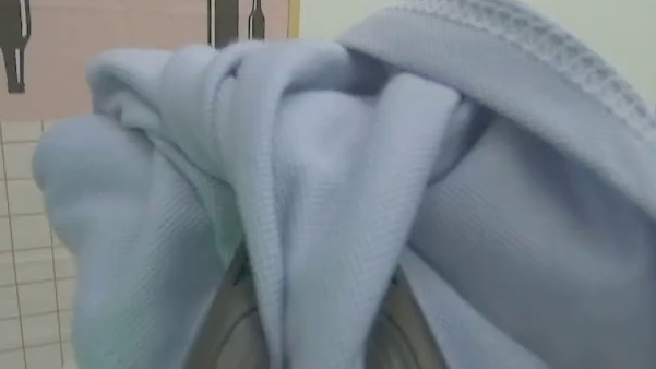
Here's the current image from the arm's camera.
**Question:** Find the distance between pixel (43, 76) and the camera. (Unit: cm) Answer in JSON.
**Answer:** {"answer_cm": 67.5}

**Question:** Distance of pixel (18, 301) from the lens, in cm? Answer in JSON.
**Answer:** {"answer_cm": 74.1}

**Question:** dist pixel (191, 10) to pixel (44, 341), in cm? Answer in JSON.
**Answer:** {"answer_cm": 53.4}

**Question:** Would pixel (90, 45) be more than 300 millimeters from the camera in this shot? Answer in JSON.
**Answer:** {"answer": true}

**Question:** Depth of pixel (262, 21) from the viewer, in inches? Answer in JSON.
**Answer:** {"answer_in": 30.4}

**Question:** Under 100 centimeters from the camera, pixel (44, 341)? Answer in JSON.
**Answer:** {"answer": true}

